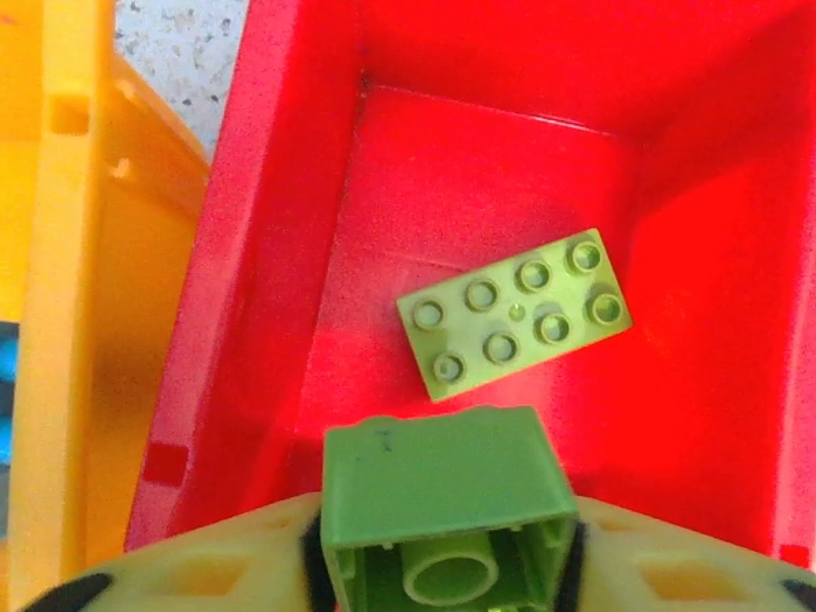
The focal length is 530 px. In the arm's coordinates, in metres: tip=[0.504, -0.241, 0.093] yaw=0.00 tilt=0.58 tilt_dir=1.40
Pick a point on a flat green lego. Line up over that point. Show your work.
Flat green lego: pixel (517, 312)
Going straight down, the gripper lands at: (444, 522)
Gap right in the image ≈ 0.026 m
Gap up in the image ≈ 0.044 m
Image right, in the arm's axes = (cos(yaw), sin(yaw)) = (cos(0.00), sin(0.00)) = (1.000, 0.000)
Image up, in the arm's axes = (-sin(yaw), cos(yaw)) = (0.000, 1.000)
Move = gap right × image right + gap up × image up = 0.026 × (1.000, 0.000) + 0.044 × (0.000, 1.000) = (0.026, 0.044) m
Goal = tip + move = (0.504, -0.241) + (0.026, 0.044) = (0.530, -0.197) m
Length of the move = √(0.026² + 0.044²) = 0.051 m
Already lined up (within 0.02 m)? 0.051 ≥ 0.02, so no
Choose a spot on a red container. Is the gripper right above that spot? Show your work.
Red container: pixel (274, 205)
Going straight down, the gripper lands at: (444, 522)
Gap right in the image ≈ -0.033 m
Gap up in the image ≈ 0.059 m
Image right, in the arm's axes = (cos(yaw), sin(yaw)) = (cos(0.00), sin(0.00)) = (1.000, 0.000)
Image up, in the arm's axes = (-sin(yaw), cos(yaw)) = (0.000, 1.000)
Move = gap right × image right + gap up × image up = -0.033 × (1.000, 0.000) + 0.059 × (0.000, 1.000) = (-0.033, 0.059) m
Goal = tip + move = (0.504, -0.241) + (-0.033, 0.059) = (0.471, -0.182) m
Length of the move = √((-0.033)² + 0.059²) = 0.068 m
Lined up (within 0.02 m)? 0.068 ≥ 0.02, so no
